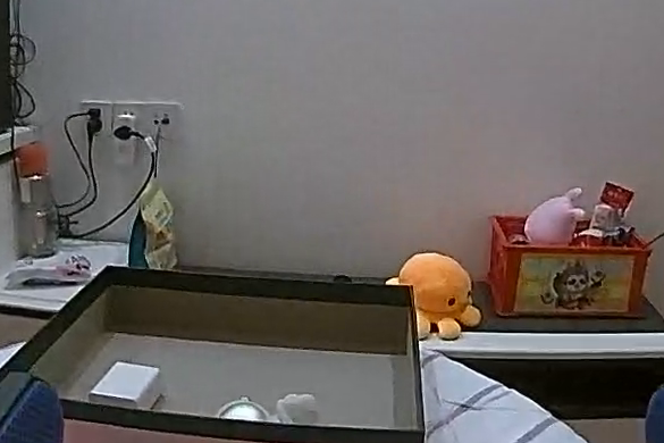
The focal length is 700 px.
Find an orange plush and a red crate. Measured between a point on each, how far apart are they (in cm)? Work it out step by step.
Orange plush: pixel (435, 278), depth ≈ 133.3 cm
Red crate: pixel (530, 278), depth ≈ 140.2 cm
Offset in the image plane ≈ 20.8 cm
Depth offset = 140.2 - 133.3 = 6.9 cm
Straight-line distance = √(offset in the image plane² + depth offset²) = √(20.8² + 6.9²) = 21.9 cm
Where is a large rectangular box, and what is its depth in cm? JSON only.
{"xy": [221, 340], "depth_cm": 60.1}
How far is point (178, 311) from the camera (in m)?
0.605
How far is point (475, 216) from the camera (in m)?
1.605
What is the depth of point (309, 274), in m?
1.645
